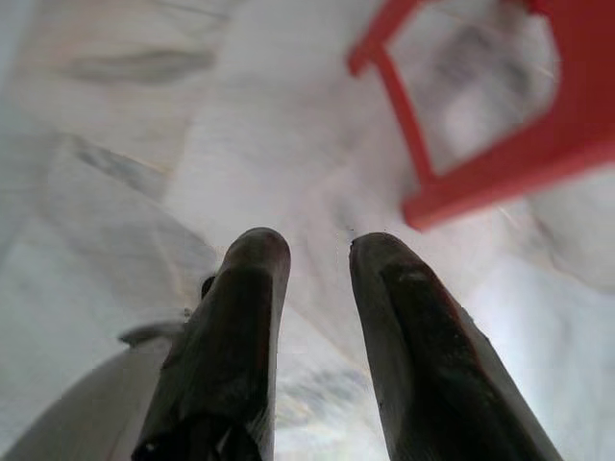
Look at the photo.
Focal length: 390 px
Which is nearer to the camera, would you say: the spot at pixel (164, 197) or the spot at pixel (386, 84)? The spot at pixel (386, 84)
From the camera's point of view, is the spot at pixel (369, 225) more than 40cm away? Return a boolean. True
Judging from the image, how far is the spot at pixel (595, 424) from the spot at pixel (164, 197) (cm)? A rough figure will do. 85cm
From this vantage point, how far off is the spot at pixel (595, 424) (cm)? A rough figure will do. 67cm
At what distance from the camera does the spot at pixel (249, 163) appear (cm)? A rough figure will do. 67cm
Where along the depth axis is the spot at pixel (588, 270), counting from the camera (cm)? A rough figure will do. 68cm
